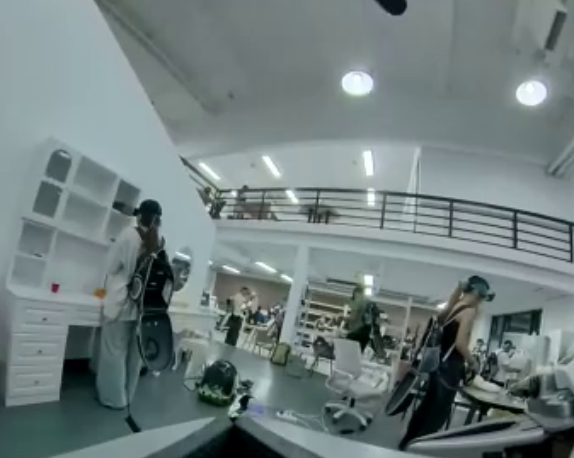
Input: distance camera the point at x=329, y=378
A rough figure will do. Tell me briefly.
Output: Its depth is about 8 feet.
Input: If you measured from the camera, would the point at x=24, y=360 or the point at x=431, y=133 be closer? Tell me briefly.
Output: The closer one is the point at x=24, y=360.
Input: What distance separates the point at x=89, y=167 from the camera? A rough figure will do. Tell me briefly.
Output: 6 feet or so.
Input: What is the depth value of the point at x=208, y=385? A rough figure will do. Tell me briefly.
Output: I'd say 6 feet.
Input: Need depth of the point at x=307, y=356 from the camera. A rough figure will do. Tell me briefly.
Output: Somewhere near 15 feet.
